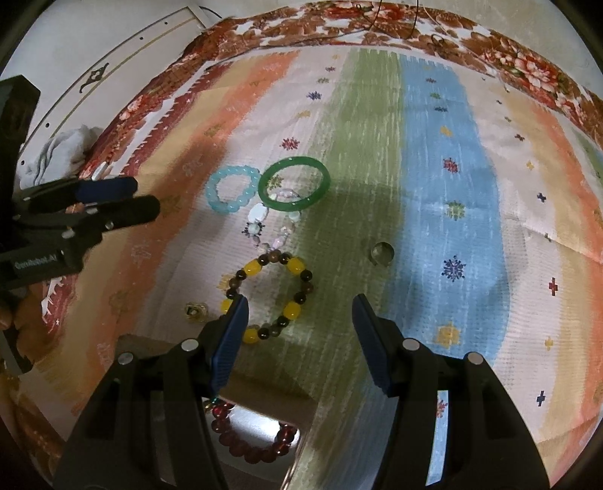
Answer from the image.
is the point at (x=406, y=73) closer than 6 inches to the camera
True or false? false
Estimate depth: the point at (x=237, y=168). Report lengths in inches. approximately 10.2 inches
how about the point at (x=296, y=278), is it farther than 10 inches from the camera
True or false? false
